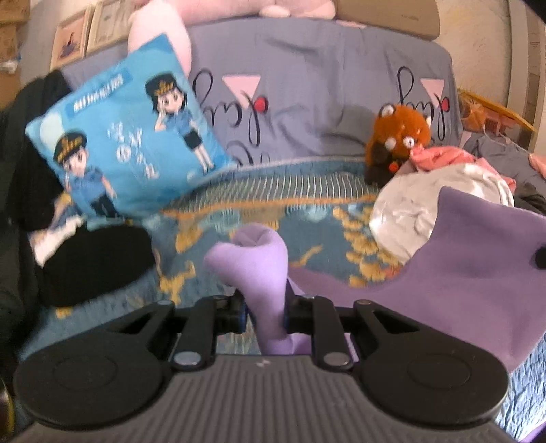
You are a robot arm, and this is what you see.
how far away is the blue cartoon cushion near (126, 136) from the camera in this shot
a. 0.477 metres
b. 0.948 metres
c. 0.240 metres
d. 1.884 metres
a

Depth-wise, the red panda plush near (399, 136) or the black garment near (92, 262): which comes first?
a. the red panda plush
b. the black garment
b

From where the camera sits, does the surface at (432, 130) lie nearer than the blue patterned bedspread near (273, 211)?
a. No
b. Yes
a

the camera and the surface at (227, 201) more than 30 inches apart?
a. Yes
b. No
b

